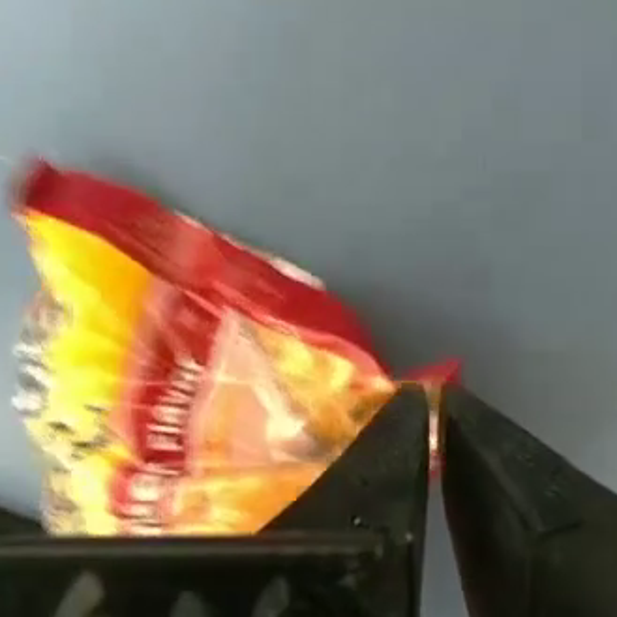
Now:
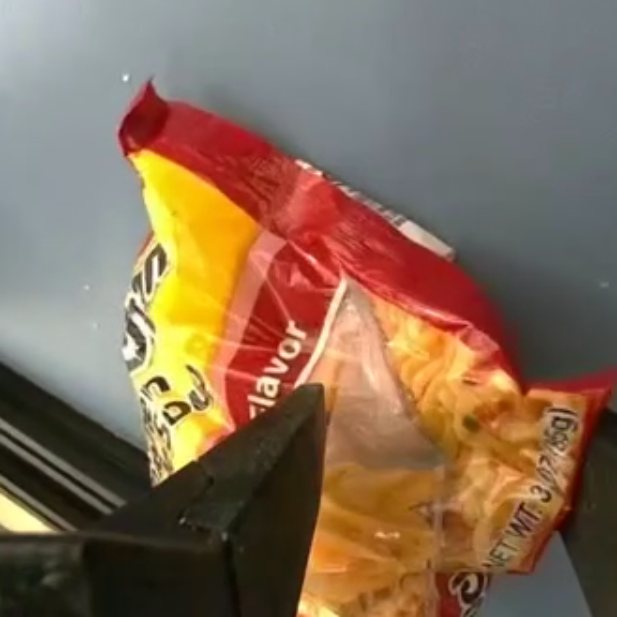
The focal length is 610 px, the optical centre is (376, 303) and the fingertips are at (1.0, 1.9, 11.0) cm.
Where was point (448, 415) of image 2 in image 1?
[337, 417]
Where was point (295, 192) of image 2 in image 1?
[183, 244]
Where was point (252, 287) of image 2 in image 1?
[148, 329]
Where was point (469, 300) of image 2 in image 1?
[342, 322]
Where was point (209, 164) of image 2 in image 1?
[103, 224]
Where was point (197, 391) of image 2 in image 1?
[99, 429]
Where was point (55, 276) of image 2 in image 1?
out of view
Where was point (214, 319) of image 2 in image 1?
[116, 361]
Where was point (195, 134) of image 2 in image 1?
[89, 198]
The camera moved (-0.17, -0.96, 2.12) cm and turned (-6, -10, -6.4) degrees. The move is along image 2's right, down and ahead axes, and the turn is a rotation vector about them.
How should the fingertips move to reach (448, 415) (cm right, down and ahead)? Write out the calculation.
Match in image 1: (337, 417)
Lens distortion: small
Without the rotation = (337, 417) rotated by (6, 10, 6.4) degrees = (435, 353)
Shift in y = 353 − 415 = -62 px
Pixels from centre = 353 − 303 = 50 px
Depth = (focal length × move down − pixels from centre × move ahead) ÷ shift = (610 × (-0.96) − 50 × 2.12) ÷ (-62) = (-585.6 − 106) ÷ (-62) = -691.6 ÷ (-62) = 11.2 cm
Right of the camera = (x − centre x) × depth ÷ focal length = (448 − 376) × 11.2 ÷ 610 = 1.3 cm
Down from the camera = (y − centre y) × depth ÷ focal length = (415 − 303) × 11.2 ÷ 610 = 2.1 cm
Offset = (right, down, depth) − fingertips = (1.3, 2.1, 11.2) − (1.0, 1.9, 11.0) = (0.3, 0.2, 0.2) cm
Would closing now pinch that exact spot? yes
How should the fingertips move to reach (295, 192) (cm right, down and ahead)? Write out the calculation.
Match in image 1: (183, 244)
Lens distortion: small
Without the rotation = (183, 244) rotated by (6, 10, 6.4) degrees = (304, 167)
Shift in y = 167 − 192 = -25 px
Pixels from centre = 167 − 303 = -136 px
Depth = (focal length × move down − pixels from centre × move ahead) ÷ shift = (610 × (-0.96) − (-136) × 2.12) ÷ (-25) = (-585.6 − (-288.32)) ÷ (-25) = -297.28 ÷ (-25) = 11.9 cm
Right of the camera = (x − centre x) × depth ÷ focal length = (295 − 376) × 11.9 ÷ 610 = -1.6 cm
Down from the camera = (y − centre y) × depth ÷ focal length = (192 − 303) × 11.9 ÷ 610 = -2.2 cm
Offset = (right, down, depth) − fingertips = (-1.6, -2.2, 11.9) − (1.0, 1.9, 11.0) = (-2.6, -4.1, 0.9) cm
Would closing now pinch that exact spot? no
